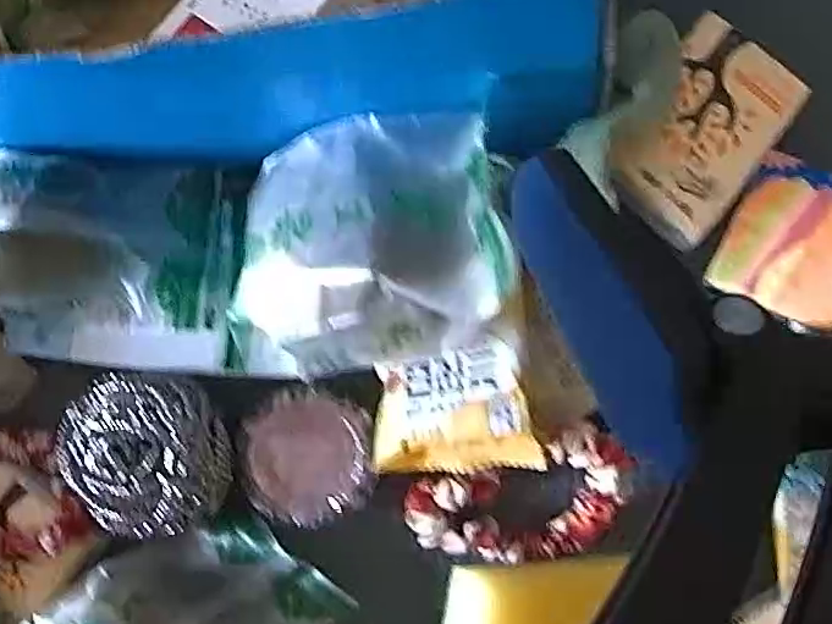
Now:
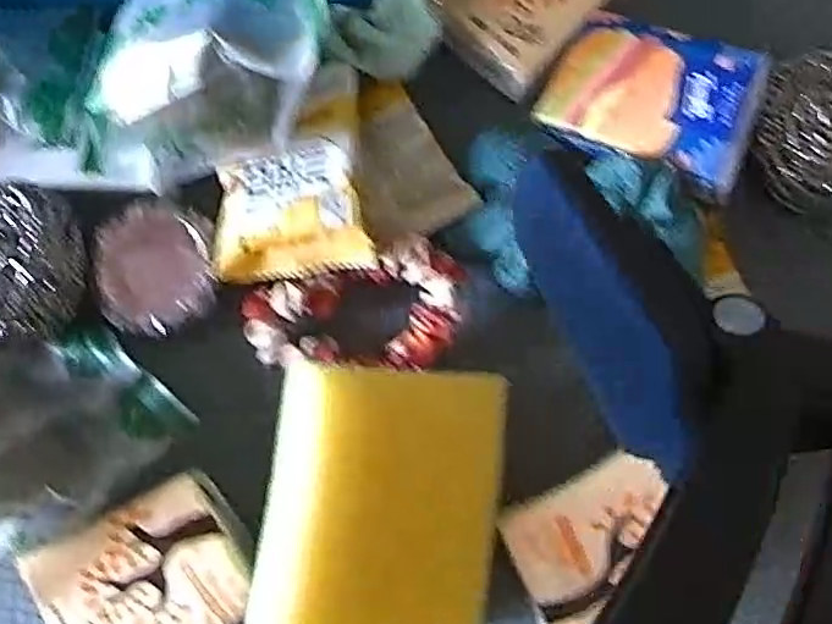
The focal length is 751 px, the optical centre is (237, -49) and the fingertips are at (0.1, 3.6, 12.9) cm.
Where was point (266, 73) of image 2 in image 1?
[435, 309]
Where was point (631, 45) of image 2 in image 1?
[808, 199]
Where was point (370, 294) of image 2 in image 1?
[533, 477]
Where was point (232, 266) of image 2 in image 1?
[391, 461]
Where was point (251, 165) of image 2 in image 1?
[412, 364]
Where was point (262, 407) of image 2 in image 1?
[421, 586]
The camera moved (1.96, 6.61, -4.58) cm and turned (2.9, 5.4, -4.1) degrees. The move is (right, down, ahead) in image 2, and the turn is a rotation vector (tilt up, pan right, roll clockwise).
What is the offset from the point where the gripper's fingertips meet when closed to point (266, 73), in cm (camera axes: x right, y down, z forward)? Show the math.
Same point in image 1: (435, 309)
Lens distortion: too large to triangulate
Depth by eye ≈ 21.4 cm
Right of the camera = (x − centre x) × depth ÷ focal length = (266 − 237) × 21.4 ÷ 751 = 0.8 cm
Down from the camera = (y − centre y) × depth ÷ focal length = (73 − (-49)) × 21.4 ÷ 751 = 3.5 cm
Offset = (right, down, depth) − fingertips = (0.8, 3.5, 21.4) − (0.1, 3.6, 12.9) = (0.7, -0.1, 8.5) cm
Between the fingers? no
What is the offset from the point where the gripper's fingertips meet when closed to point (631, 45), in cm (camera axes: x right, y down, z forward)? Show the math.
Same point in image 1: (808, 199)
Lens distortion: too large to triangulate
Depth by eye ≈ 23.3 cm
Right of the camera ≈ 13.6 cm
Down from the camera ≈ 3.3 cm
Offset = (right, down, depth) − fingertips = (13.6, 3.3, 23.3) − (0.1, 3.6, 12.9) = (13.5, -0.3, 10.4) cm
Between the fingers? no
